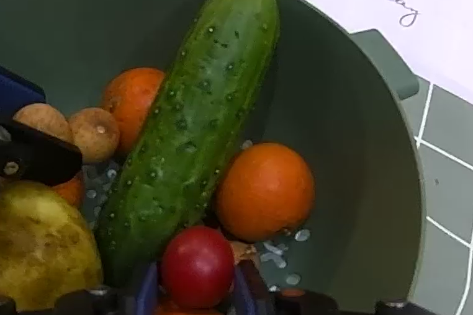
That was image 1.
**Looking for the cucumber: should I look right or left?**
left

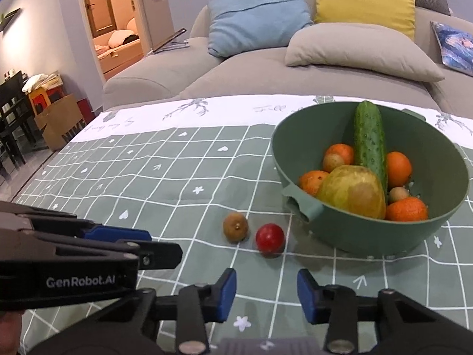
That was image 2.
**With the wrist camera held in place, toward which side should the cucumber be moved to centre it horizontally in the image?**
left

